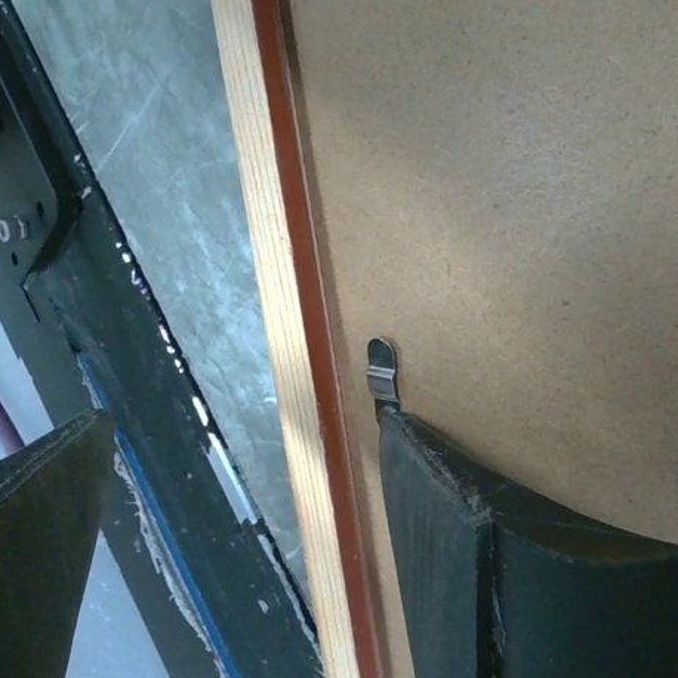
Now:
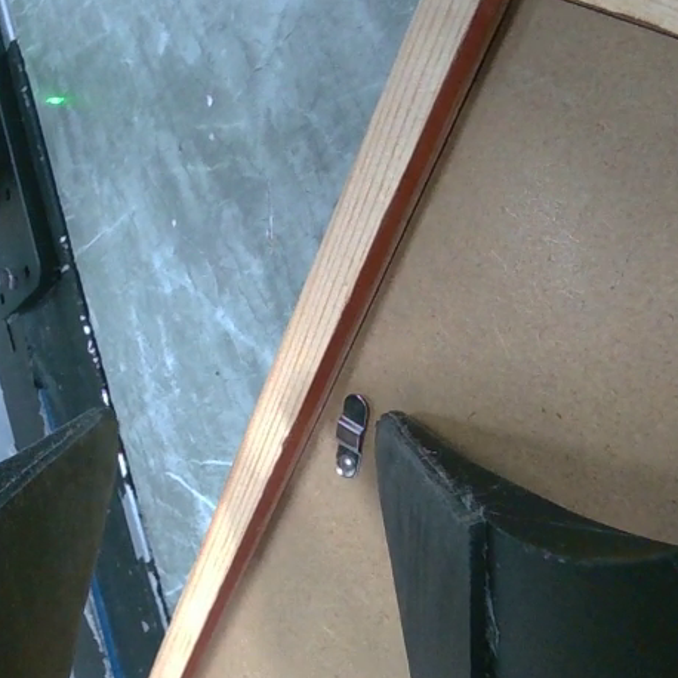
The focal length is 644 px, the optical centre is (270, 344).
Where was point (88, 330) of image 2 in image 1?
[128, 258]
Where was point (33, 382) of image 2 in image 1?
[68, 348]
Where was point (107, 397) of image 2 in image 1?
[166, 333]
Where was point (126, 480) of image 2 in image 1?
[209, 428]
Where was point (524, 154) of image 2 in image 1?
out of view
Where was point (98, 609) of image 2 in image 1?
[196, 601]
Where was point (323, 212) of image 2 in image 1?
out of view
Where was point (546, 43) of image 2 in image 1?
out of view
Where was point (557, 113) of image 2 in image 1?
out of view
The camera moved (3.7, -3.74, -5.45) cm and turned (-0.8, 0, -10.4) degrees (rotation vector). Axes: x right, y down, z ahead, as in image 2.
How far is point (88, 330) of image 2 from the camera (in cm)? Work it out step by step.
Match in image 1: (128, 258)
Lens distortion: small
Without the rotation = (128, 258) rotated by (0.8, 0, 10.4) degrees = (146, 225)
Disparity in y = 225 - 330 = -105 px
Pixels from centre = 225 - 344 = -119 px
Depth = (focal length * move down - pixels from centre * move ahead) / disparity = (644 * (-3.74) - (-119) * (-5.45)) / (-105) = (-2408.56 - 648.55) / (-105) = -3057.11 / (-105) = 29.1 cm
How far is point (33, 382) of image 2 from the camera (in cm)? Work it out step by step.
Match in image 1: (68, 348)
Lens distortion: small
Without the rotation = (68, 348) rotated by (0.8, 0, 10.4) degrees = (71, 303)
Disparity in y = 303 - 382 = -79 px
Pixels from centre = 303 - 344 = -41 px
Depth = (focal length * move down - pixels from centre * move ahead) / disparity = (644 * (-3.74) - (-41) * (-5.45)) / (-79) = (-2408.56 - 223.45) / (-79) = -2632.01 / (-79) = 33.3 cm
